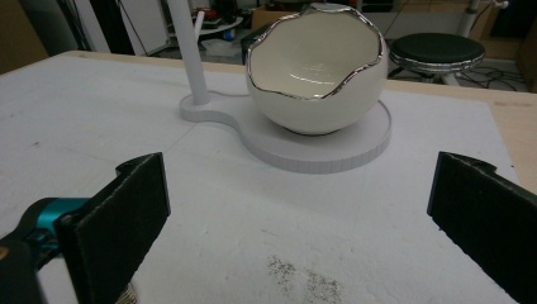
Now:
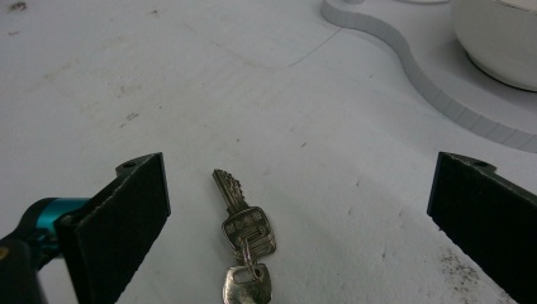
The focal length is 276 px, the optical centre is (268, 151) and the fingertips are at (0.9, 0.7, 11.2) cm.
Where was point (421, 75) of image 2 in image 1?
[249, 142]
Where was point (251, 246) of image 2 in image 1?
out of view
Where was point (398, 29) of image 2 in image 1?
[232, 115]
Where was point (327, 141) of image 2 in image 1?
[183, 206]
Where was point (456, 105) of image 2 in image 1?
[272, 155]
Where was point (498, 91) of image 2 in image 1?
[297, 140]
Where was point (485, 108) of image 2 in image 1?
[290, 152]
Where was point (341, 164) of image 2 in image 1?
[194, 220]
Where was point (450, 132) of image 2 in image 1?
[275, 175]
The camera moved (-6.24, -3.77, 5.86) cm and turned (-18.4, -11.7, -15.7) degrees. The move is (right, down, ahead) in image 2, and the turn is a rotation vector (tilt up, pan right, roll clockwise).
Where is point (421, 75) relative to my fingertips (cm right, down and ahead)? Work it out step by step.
Same point in image 1: (249, 142)
Lens distortion: small
Corrected for the turn = (249, 142) rotated by (18.4, 11.7, 15.7) degrees = (322, 52)
Shift in x = 322 - 421 = -99 px
Pixels from centre = 322 - 268 = 54 px
Depth = (focal length * move right - pixels from centre * move ahead) / shift = (276 * (-6.24) - 54 * 5.86) / (-99) = (-1722.24 - 316.44) / (-99) = -2038.68 / (-99) = 20.6 cm
Right of the camera = (x - centre x) * depth / focal length = (421 - 268) * 20.6 / 276 = 11.4 cm
Down from the camera = (y - centre y) * depth / focal length = (75 - 151) * 20.6 / 276 = -5.7 cm
From the fingertips = (right, down, depth) - fingertips = (11.4, -5.7, 20.6) - (0.9, 0.7, 11.2) = (10.5, -6.4, 9.4) cm
Between the fingers? no
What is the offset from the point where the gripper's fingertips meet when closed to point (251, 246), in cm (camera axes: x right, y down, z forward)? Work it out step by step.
Same point in image 1: out of view, so can't triangulate
Estimated depth ~ 14.1 cm
Right of the camera = (x - centre x) * depth / focal length = (251 - 268) * 14.1 / 276 = -0.9 cm
Down from the camera = (y - centre y) * depth / focal length = (246 - 151) * 14.1 / 276 = 4.9 cm
From the fingertips = (right, down, depth) - fingertips = (-0.9, 4.9, 14.1) - (0.9, 0.7, 11.2) = (-1.8, 4.2, 2.9) cm
Between the fingers? no
